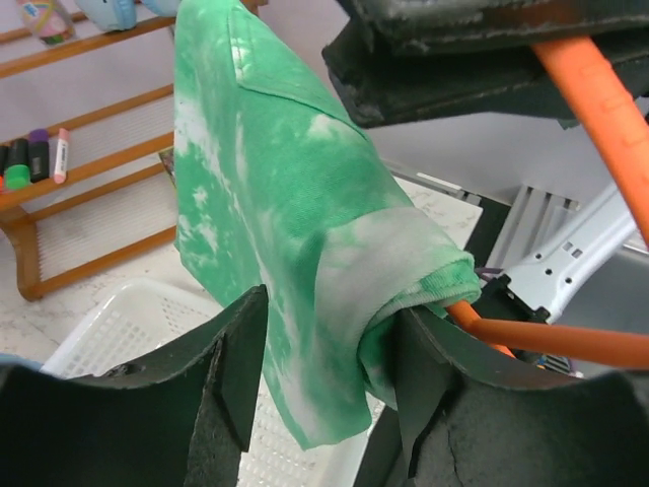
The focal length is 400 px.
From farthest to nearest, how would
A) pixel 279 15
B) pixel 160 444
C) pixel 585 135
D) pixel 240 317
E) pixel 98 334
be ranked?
1. pixel 279 15
2. pixel 585 135
3. pixel 98 334
4. pixel 240 317
5. pixel 160 444

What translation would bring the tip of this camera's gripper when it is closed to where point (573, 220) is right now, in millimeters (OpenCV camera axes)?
(238, -42, 233)

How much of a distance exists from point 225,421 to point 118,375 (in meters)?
0.032

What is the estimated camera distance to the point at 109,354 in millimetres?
493

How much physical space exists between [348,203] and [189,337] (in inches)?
2.82

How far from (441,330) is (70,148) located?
661 millimetres

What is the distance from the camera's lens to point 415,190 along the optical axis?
68.4cm

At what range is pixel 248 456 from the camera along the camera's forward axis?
1.521 feet

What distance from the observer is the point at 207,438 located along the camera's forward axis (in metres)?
0.081

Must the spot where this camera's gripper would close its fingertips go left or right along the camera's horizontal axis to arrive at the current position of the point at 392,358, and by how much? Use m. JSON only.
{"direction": "right", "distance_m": 0.023}

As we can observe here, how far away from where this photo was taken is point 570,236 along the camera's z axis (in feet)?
1.241

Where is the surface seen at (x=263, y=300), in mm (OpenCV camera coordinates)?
(-24, 20, 140)

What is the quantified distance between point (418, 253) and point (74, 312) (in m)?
0.635

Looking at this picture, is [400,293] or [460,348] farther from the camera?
[400,293]

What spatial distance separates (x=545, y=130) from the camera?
1.889ft

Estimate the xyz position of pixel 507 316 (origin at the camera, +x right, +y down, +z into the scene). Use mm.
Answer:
(173, 69, 385)

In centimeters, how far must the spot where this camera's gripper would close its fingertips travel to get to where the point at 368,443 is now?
38.5

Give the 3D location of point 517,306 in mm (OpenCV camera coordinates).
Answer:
(182, 60, 385)

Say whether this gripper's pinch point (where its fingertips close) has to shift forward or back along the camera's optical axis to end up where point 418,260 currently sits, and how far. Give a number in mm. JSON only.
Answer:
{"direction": "back", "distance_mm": 28}

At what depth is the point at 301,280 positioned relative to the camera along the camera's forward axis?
14.6 cm

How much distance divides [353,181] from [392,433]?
1.351ft

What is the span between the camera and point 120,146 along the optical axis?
583 mm

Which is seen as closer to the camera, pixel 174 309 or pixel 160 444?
pixel 160 444

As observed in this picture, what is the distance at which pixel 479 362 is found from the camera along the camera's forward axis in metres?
0.078

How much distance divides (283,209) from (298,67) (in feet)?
0.229

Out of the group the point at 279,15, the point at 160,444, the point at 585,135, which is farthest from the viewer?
the point at 279,15

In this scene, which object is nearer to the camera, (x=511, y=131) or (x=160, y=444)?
(x=160, y=444)
